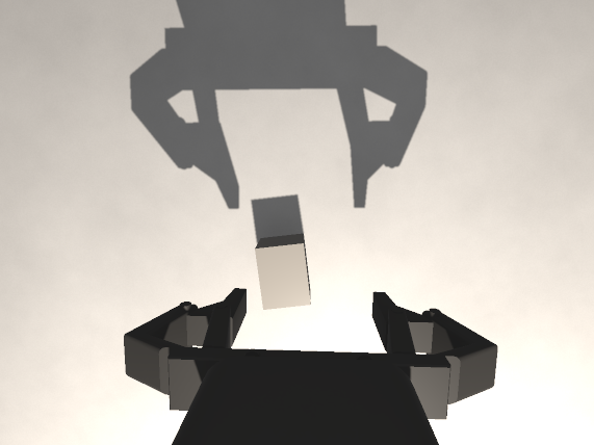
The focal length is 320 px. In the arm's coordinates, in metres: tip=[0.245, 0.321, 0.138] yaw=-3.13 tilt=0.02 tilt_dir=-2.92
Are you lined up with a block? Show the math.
Block: at (283, 271)
Where the gripper would land: (308, 270)
Offset right in the picture ≈ -0.014 m
Offset up in the picture ≈ 0.008 m
Picture right, in the arm's axes = (cos(yaw), sin(yaw)) = (cos(-3.13), sin(-3.13)) = (-1.000, -0.012)
Picture up, in the arm's axes = (-sin(yaw), cos(yaw)) = (0.012, -1.000)
Move = offset right × picture right + offset up × picture up = -0.014 × (-1.000, -0.012) + 0.008 × (0.012, -1.000) = (0.014, -0.008) m
Goal = tip + move = (0.245, 0.321) + (0.014, -0.008) = (0.259, 0.313) m
Length of the move = √(0.014² + (-0.008)²) = 0.016 m
Lined up (within 0.02 m)? 0.016 < 0.02, so yes
